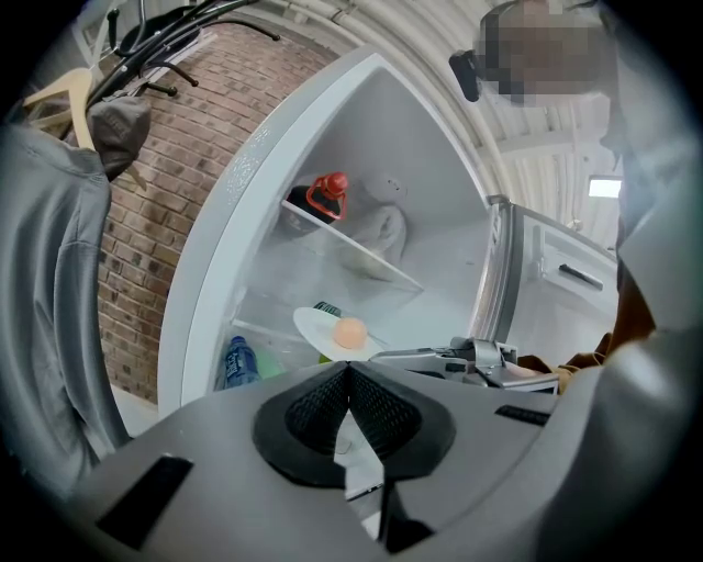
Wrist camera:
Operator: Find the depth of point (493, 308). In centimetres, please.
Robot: 28.2
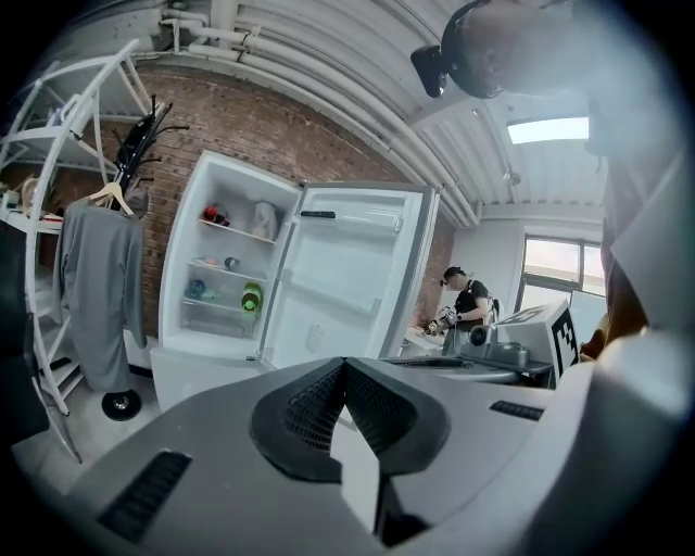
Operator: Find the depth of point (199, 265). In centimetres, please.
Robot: 60.4
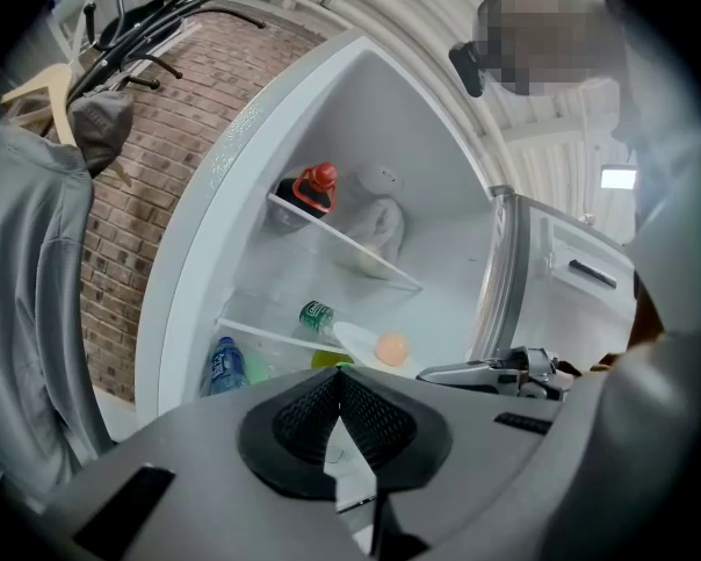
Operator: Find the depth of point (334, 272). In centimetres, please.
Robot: 61.1
